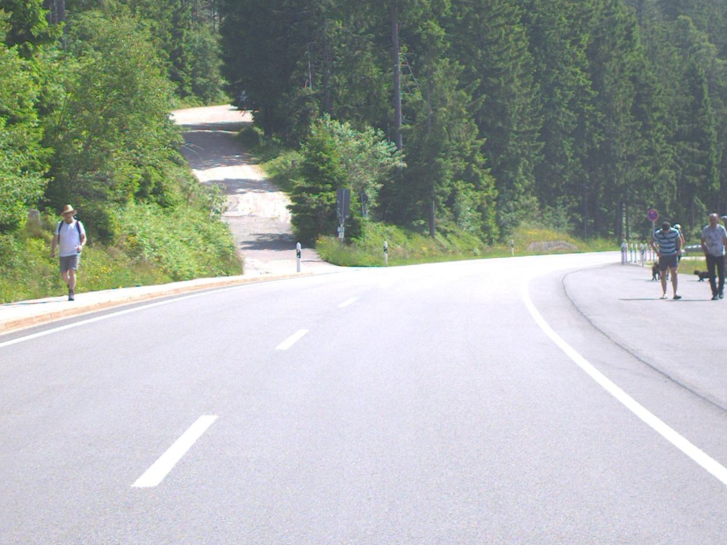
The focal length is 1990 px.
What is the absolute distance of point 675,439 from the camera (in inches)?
559

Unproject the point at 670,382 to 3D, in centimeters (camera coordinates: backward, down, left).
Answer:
(-1906, 104, -293)

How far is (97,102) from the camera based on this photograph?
53.8m

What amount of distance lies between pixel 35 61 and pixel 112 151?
5.59m

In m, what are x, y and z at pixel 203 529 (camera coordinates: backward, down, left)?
(-9.81, 1.26, 0.79)

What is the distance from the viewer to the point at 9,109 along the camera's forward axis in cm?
3902

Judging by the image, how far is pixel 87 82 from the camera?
54428 mm

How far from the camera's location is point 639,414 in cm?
1612

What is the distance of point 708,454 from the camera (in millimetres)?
13369

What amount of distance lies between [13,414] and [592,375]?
6.90 metres

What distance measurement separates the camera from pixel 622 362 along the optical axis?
71.7ft

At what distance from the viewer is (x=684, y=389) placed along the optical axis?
18511mm

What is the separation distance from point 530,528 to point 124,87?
45.1 metres

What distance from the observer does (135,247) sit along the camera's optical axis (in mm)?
54914

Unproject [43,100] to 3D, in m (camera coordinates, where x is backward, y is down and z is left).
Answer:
(-48.01, -4.14, 7.74)
